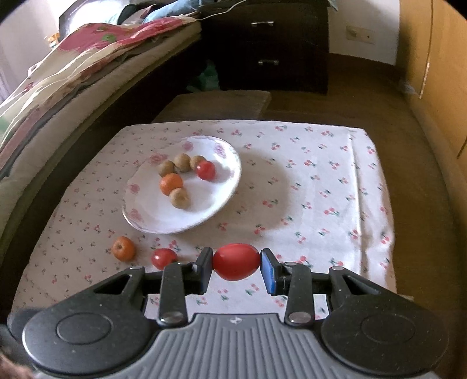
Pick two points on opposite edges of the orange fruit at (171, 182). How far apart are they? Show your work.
Actual span ≈ 3.4 cm
Edge pixels: (160, 189), (181, 177)
Span in pixels = √((181 - 160)² + (189 - 177)²) = 24 px
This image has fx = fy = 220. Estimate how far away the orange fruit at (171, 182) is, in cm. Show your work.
Distance = focal length × actual span / span in pixels = 220 × 3.4 / 24 = 31.2 cm
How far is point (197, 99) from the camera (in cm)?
51.8
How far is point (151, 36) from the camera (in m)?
0.544
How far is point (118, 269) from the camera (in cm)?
26.0
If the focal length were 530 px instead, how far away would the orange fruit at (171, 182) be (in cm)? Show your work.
Distance = focal length × actual span / span in pixels = 530 × 3.4 / 24 = 75.1 cm
